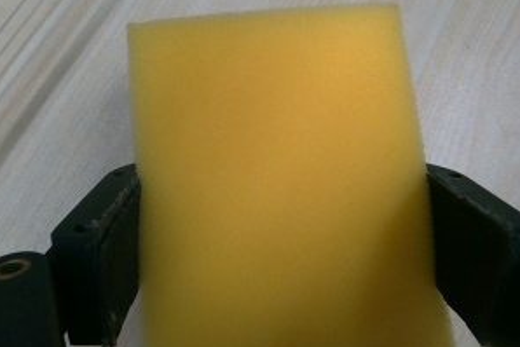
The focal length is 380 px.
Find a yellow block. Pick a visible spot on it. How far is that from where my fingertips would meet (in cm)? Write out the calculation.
Where the fingertips would meet: pixel (282, 182), depth ~ 11.2 cm
Yellow block: pixel (290, 286), depth ~ 7.7 cm
Forward = object depth - fingertip depth = 7.7 - 11.2 = -3.5 cm
Right of the fingertips ~ -0.2 cm
Down from the fingertips ~ 1.9 cm
Straight-line distance = sqrt(forward**2 + right**2 + down**2) = sqrt((-3.5)**2 + (-0.2)**2 + 1.9**2) = 4.0 cm
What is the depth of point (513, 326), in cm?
6.7
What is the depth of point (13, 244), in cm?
11.8
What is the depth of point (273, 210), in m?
0.08
